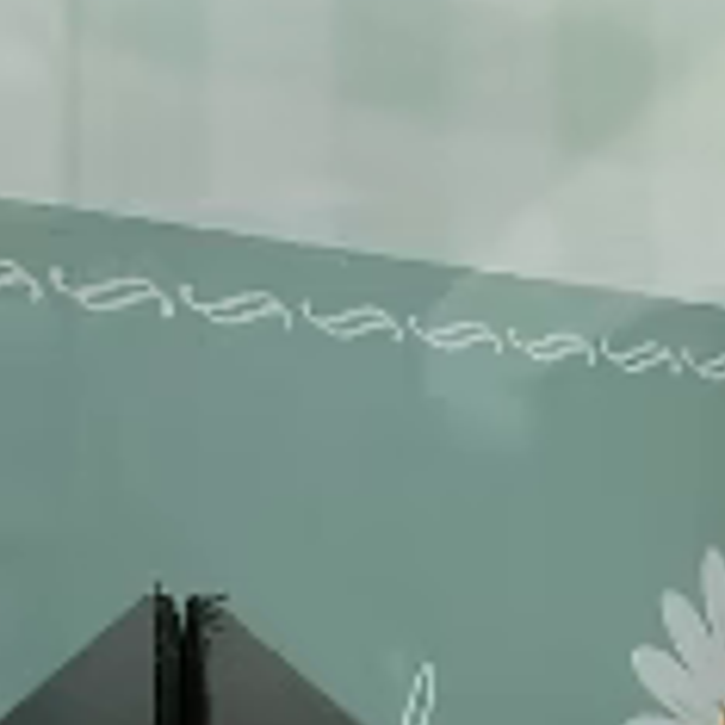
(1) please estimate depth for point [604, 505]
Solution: ~435 mm
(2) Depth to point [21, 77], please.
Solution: ~339 mm
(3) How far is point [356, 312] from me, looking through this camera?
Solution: ~389 mm
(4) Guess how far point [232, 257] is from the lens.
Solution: ~368 mm
